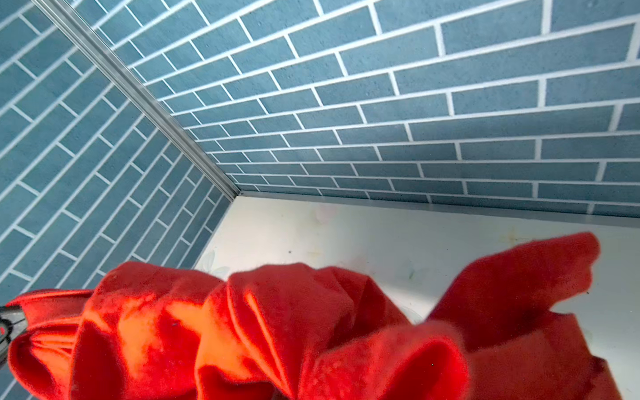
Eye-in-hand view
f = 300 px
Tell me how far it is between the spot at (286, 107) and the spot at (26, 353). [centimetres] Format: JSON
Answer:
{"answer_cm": 44.7}
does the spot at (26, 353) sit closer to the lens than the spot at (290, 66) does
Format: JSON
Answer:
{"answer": true}
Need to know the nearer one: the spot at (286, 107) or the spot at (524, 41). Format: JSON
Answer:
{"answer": "spot at (524, 41)"}
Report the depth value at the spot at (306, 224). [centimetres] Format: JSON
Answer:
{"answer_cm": 66.1}
